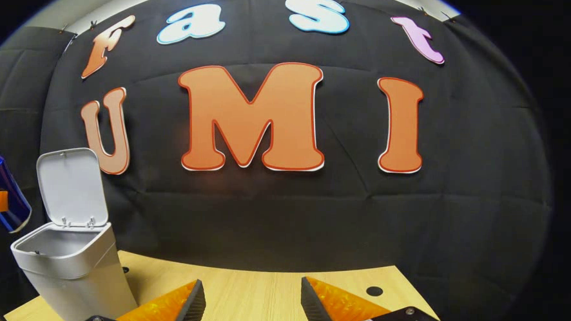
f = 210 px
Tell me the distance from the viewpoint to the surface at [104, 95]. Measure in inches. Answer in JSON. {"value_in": 17.5}
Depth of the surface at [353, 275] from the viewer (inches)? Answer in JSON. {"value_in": 20.1}
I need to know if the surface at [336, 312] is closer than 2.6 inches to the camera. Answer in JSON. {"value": false}
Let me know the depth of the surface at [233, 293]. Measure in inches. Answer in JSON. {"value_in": 16.3}
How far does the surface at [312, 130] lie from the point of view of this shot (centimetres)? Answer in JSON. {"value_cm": 44.9}
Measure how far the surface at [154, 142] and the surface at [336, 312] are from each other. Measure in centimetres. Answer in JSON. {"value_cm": 54.9}
